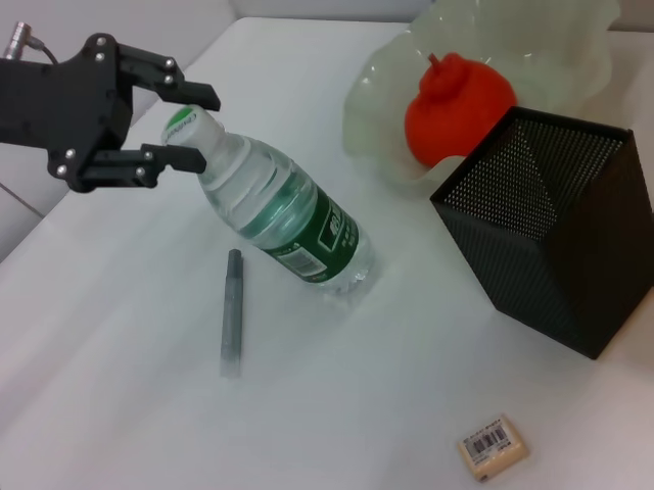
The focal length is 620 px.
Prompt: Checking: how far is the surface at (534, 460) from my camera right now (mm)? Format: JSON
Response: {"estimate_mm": 328}

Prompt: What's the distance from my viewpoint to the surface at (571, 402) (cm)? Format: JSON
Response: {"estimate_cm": 33.7}

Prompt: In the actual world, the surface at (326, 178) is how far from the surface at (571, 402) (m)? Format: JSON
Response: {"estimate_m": 0.309}

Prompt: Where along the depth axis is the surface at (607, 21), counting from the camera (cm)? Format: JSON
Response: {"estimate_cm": 42.6}

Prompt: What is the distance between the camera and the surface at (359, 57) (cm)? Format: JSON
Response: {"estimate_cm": 67.3}

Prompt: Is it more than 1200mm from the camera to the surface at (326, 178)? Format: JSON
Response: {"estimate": false}

